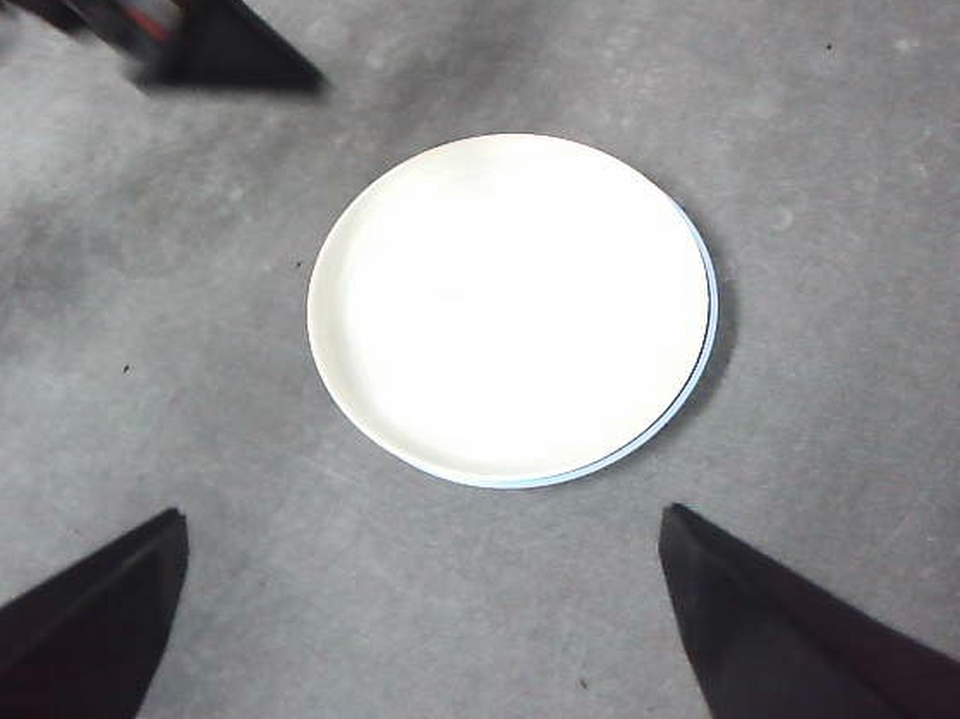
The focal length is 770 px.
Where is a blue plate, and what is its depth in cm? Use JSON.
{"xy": [701, 338], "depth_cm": 37.2}
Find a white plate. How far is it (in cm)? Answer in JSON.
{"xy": [509, 308], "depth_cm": 42.3}
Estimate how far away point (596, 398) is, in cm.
38.6
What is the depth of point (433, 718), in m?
0.342
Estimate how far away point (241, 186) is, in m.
0.515
